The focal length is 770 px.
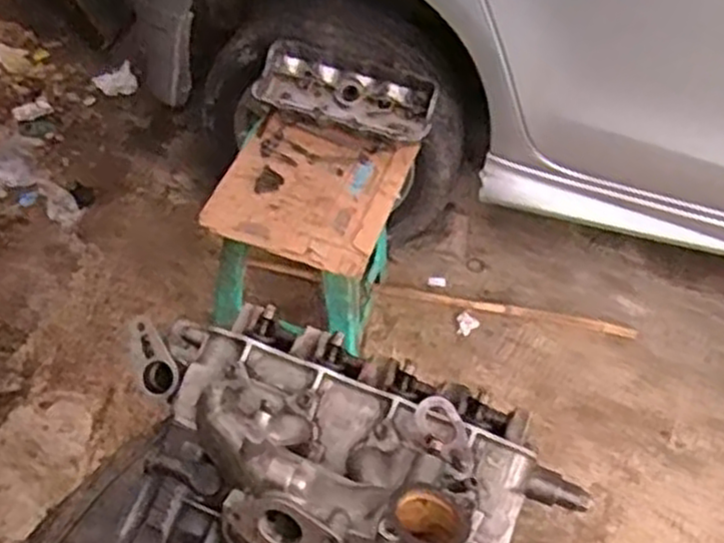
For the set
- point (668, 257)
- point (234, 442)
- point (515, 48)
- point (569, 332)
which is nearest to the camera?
point (234, 442)

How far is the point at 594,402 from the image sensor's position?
1.61m

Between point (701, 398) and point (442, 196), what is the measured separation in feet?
2.23

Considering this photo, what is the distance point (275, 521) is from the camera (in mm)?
569

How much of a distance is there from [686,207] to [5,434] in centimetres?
136.0

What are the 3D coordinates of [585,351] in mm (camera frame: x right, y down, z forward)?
(477, 170, 1668)

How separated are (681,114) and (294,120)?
27.50 inches

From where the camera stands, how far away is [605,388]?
1.63 meters

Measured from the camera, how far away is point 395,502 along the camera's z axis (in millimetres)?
567

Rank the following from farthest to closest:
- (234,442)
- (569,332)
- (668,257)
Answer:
(668,257) → (569,332) → (234,442)

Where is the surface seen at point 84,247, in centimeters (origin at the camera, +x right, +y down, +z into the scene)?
(-61.9, -5.3, 171.2)

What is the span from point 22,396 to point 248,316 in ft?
3.09

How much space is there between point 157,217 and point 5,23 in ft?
2.38

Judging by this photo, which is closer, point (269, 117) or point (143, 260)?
point (269, 117)

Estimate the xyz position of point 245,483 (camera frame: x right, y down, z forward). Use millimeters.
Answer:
(-89, 162, 589)

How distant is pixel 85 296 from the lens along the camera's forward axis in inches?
64.44

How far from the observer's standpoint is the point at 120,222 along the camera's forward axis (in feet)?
5.83

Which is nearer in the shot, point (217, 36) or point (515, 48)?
point (515, 48)

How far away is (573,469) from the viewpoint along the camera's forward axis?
1525mm

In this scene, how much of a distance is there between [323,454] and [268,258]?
1083mm

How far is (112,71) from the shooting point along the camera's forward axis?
78.98 inches

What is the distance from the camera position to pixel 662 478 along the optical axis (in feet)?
4.99
